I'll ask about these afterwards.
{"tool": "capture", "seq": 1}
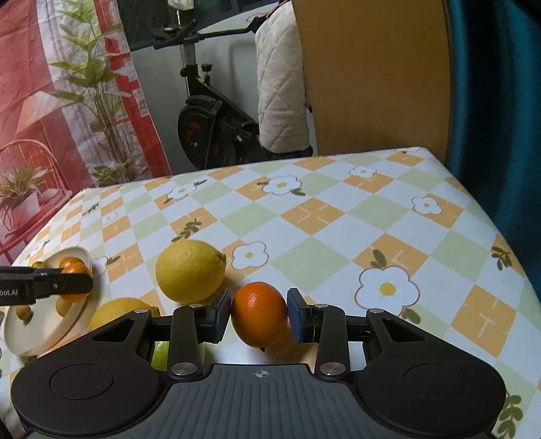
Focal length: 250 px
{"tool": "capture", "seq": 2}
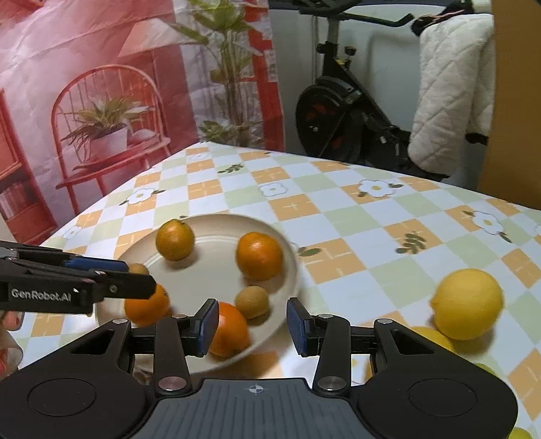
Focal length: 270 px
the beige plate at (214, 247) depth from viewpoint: 11.6 inches.
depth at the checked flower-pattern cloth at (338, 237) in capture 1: 10.0 inches.
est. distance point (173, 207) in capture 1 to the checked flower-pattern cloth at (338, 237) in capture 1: 10.2 inches.
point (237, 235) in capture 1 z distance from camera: 11.5 inches.
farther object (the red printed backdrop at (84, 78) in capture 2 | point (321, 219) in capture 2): The red printed backdrop at (84, 78) in capture 2.
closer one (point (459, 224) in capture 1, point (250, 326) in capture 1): Point (250, 326) in capture 1.
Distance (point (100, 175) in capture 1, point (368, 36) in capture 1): 44.0 inches.
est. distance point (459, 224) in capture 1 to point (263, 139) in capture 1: 26.3 inches.
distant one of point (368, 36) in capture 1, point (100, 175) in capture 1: Point (100, 175) in capture 1.
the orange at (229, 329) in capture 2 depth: 6.9 inches.
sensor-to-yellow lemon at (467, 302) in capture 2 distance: 5.9 inches.
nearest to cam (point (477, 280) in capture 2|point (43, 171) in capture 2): Point (477, 280) in capture 2.
